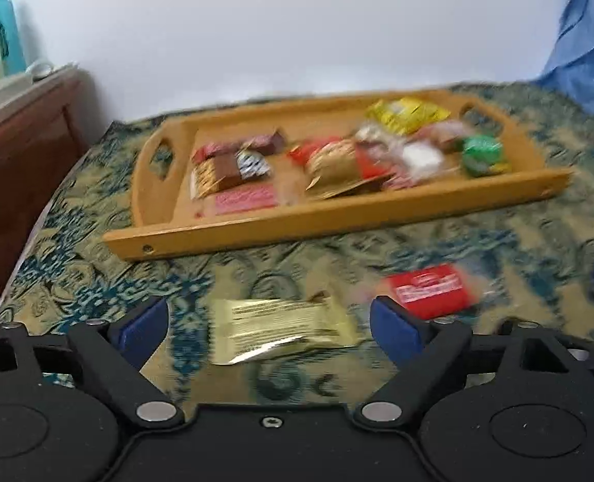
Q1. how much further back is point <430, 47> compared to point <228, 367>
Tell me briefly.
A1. Around 42.3 cm deeper.

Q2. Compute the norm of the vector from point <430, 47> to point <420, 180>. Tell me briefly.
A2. That's roughly 47.2 cm.

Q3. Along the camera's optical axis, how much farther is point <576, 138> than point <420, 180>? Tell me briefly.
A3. Depth difference is 8.9 cm.

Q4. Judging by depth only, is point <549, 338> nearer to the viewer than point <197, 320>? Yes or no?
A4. yes

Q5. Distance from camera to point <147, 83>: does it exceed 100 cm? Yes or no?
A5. no

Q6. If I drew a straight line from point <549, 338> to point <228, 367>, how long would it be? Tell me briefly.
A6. Straight line: 15.6 cm.

